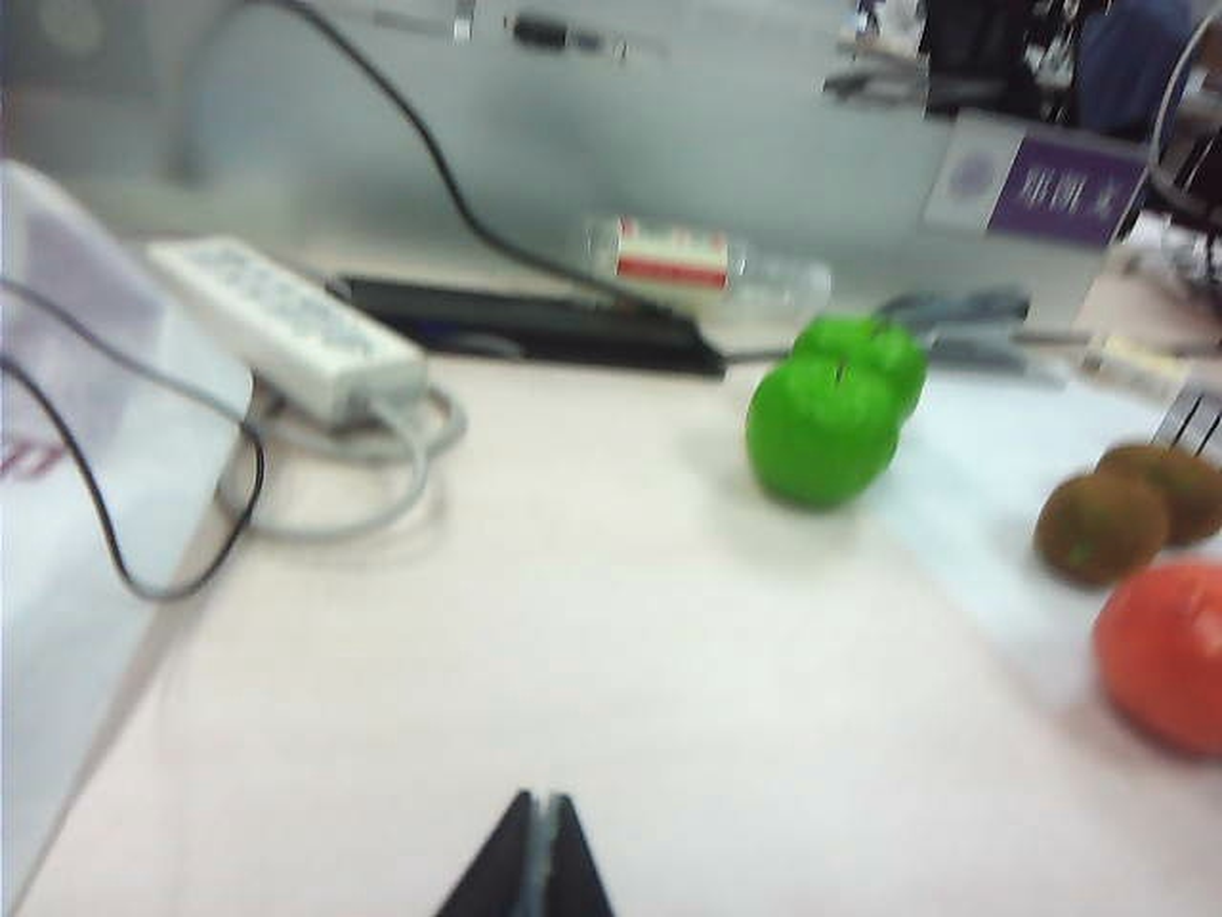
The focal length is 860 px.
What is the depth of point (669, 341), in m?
0.586
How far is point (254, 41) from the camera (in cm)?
55.4
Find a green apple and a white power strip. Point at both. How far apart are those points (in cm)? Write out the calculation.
Green apple: pixel (825, 419), depth ≈ 42.6 cm
White power strip: pixel (329, 358), depth ≈ 41.7 cm
Gap across the image ≈ 24.2 cm
Depth gap = 42.6 - 41.7 = 0.9 cm
Straight-line distance = √(gap across the image² + depth gap²) = √(24.2² + 0.9²) = 24.2 cm
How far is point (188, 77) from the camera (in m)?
0.560
